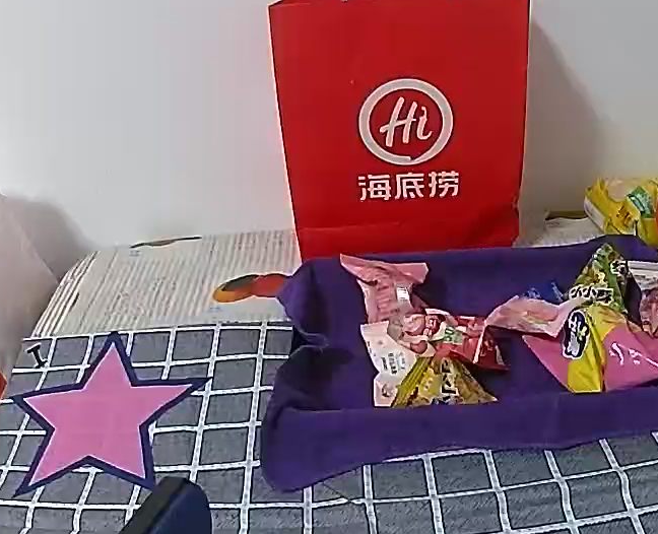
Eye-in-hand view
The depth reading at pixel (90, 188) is 71.7 centimetres.
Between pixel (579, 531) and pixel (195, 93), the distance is 56.8 centimetres.
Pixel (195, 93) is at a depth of 66.3 centimetres.
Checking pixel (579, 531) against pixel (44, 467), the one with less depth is pixel (579, 531).
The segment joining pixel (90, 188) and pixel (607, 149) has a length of 62.7 centimetres.
